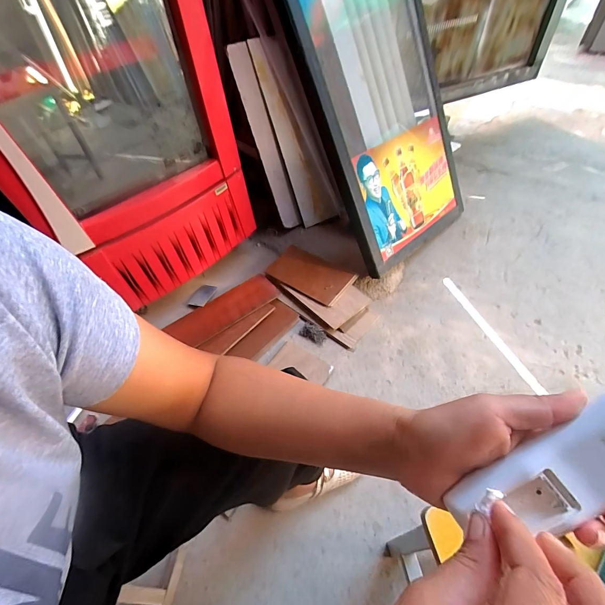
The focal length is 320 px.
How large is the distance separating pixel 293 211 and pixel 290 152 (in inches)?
9.42

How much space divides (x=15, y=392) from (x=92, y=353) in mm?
47

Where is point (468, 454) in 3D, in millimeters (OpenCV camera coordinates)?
(106, 97, 204)

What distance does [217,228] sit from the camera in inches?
40.49

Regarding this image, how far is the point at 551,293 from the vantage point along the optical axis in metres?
0.990

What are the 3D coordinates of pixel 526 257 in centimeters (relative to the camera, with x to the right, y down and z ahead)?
(78.8, -16.0, 113.2)

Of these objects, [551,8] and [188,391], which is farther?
[551,8]

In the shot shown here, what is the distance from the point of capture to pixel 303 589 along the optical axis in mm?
617

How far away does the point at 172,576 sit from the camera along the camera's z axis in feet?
2.071

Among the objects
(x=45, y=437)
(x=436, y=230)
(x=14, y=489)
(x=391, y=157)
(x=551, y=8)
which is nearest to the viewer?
(x=14, y=489)

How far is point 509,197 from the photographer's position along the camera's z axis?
1.430 m

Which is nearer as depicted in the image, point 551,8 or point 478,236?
point 478,236

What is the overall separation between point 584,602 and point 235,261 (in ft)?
4.128

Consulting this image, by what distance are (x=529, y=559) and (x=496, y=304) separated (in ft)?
3.243

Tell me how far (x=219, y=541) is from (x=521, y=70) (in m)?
2.594

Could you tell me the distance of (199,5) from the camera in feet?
2.385

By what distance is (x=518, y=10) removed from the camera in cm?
161.1

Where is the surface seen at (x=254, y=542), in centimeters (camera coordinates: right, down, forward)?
(-10.3, 51.8, 69.2)

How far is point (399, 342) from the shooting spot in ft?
3.167

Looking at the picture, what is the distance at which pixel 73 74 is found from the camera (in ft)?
6.315

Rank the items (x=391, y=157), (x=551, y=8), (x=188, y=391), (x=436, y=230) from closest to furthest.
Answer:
1. (x=188, y=391)
2. (x=391, y=157)
3. (x=436, y=230)
4. (x=551, y=8)

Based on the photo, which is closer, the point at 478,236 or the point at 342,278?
the point at 342,278

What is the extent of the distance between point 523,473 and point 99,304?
29.2cm
